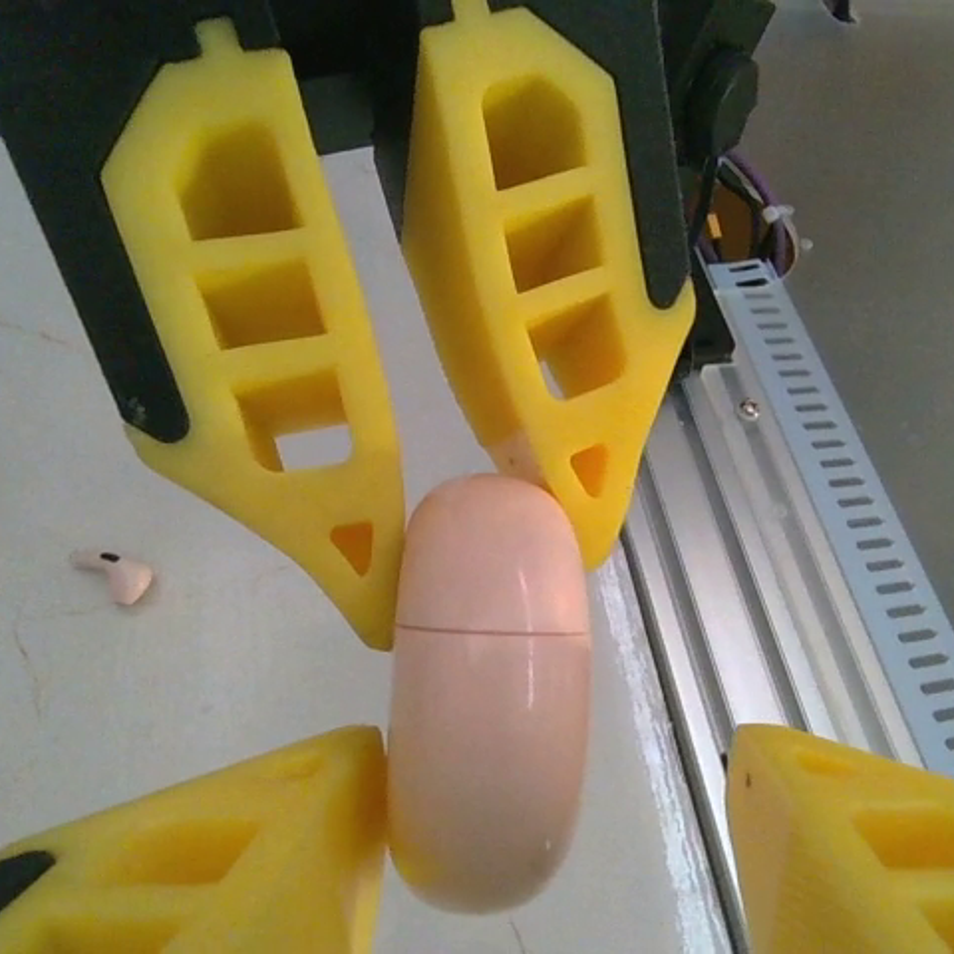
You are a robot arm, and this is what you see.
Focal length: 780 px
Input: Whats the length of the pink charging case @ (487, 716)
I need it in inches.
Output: about 1.7 in
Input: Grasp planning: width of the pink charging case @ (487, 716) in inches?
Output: about 0.8 in
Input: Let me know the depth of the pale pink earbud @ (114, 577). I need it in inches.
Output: about 11.0 in
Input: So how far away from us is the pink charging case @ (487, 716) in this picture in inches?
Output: about 2.9 in
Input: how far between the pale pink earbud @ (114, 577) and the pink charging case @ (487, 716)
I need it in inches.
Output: about 10.1 in
